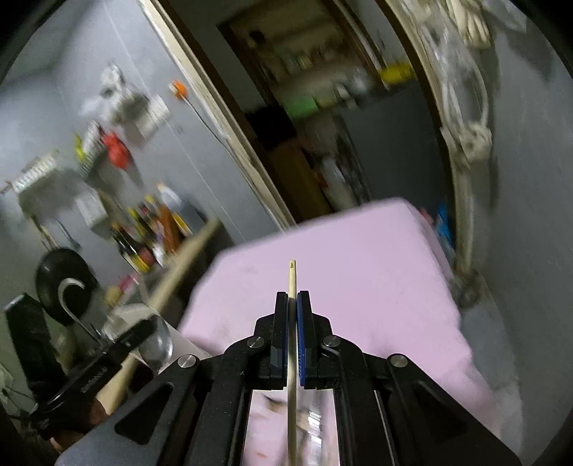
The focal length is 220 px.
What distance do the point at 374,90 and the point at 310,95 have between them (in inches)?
31.23

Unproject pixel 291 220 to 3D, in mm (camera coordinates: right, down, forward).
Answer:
(14, -83, 857)

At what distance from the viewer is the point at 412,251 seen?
0.28 m

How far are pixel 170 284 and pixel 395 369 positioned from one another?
0.66 metres

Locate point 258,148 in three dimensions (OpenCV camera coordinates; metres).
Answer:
(-0.111, -0.343, 0.758)

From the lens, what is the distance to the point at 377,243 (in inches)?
12.61

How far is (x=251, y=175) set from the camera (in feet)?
2.40

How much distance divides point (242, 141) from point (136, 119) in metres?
0.47

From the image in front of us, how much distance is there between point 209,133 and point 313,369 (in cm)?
76.4

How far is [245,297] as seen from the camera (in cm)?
36.7

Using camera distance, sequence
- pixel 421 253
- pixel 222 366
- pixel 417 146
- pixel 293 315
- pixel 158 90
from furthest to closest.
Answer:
pixel 417 146 → pixel 158 90 → pixel 421 253 → pixel 293 315 → pixel 222 366

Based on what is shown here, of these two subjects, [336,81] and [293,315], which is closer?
[293,315]

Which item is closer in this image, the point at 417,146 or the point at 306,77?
the point at 417,146

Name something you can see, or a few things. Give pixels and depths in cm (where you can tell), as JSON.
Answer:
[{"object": "spoon", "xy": [155, 344], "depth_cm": 17.6}, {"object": "chopstick", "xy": [292, 283]}]

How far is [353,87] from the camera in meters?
1.00

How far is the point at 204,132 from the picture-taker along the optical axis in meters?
0.65

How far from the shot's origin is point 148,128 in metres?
0.64

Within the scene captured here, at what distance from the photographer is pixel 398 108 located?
78.0 cm
